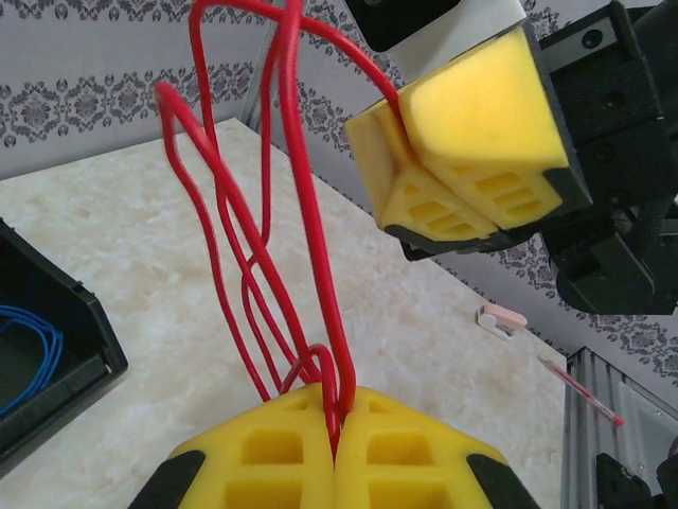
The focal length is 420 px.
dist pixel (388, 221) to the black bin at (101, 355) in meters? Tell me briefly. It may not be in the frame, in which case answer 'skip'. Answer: That's roughly 0.297 metres.
